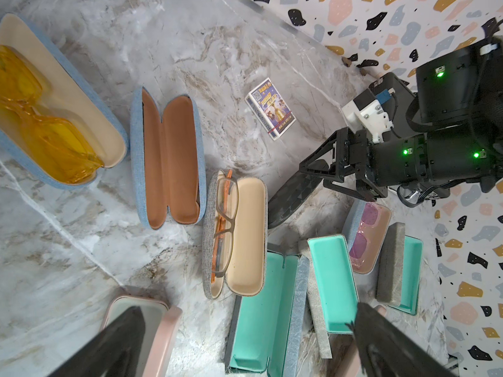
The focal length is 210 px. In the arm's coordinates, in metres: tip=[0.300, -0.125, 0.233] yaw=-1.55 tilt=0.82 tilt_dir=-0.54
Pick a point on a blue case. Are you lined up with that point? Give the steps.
Blue case: at (13, 29)
Spot straight below the gripper: (167, 265)
Offset right in the image ≈ -0.165 m
Offset up in the image ≈ 0.221 m
Image right, in the arm's axes = (cos(yaw), sin(yaw)) = (cos(-1.55), sin(-1.55)) = (0.021, -1.000)
Image up, in the arm's axes = (-sin(yaw), cos(yaw)) = (1.000, 0.021)
Move = offset right × image right + offset up × image up = -0.165 × (0.021, -1.000) + 0.221 × (1.000, 0.021) = (0.218, 0.170) m
Target = tip + move = (0.300, -0.125) + (0.218, 0.170) = (0.518, 0.045) m
Length of the move = √(0.218² + 0.170²) = 0.276 m
Lined up (within 0.02 m)? 0.276 ≥ 0.02, so no
